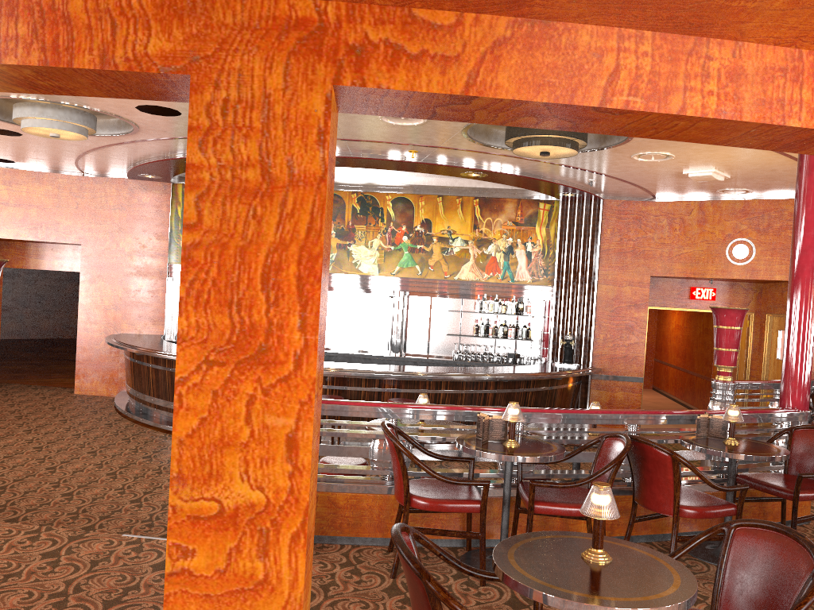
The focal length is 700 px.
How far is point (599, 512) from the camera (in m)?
2.279
